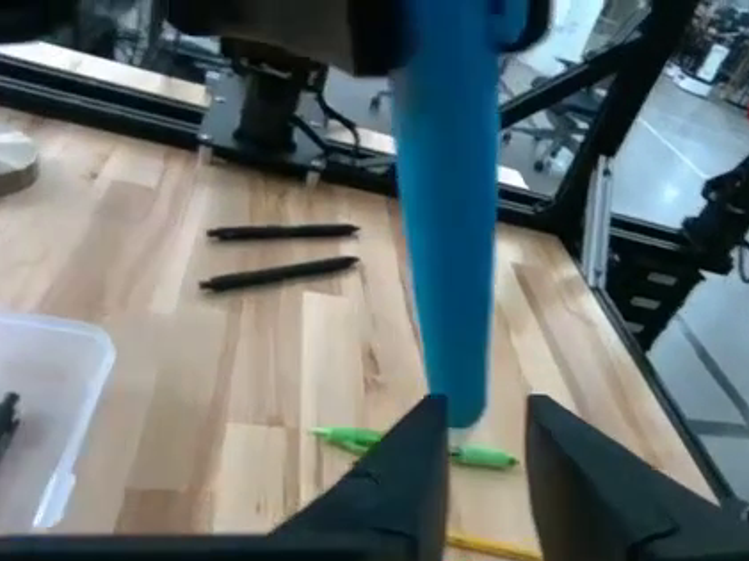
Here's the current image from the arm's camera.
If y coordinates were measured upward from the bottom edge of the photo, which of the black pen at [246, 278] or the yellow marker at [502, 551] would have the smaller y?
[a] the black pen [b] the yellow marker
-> [b]
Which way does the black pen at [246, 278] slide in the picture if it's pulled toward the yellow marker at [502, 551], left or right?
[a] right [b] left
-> [a]
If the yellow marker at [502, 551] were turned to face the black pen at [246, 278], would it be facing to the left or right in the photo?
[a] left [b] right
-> [a]
